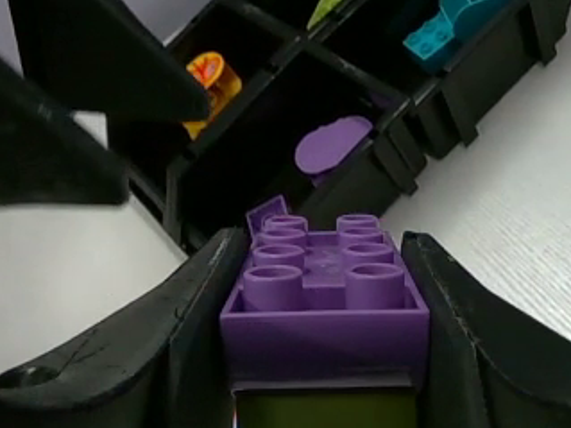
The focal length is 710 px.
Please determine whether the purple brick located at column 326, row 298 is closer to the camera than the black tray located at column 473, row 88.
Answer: Yes
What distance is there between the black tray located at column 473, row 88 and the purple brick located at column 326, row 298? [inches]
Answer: Around 16 in
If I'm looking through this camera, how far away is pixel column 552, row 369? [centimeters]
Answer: Around 8 cm
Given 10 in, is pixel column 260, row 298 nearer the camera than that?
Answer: Yes
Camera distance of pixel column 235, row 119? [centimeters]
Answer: Around 51 cm
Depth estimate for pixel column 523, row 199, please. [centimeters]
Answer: Around 47 cm
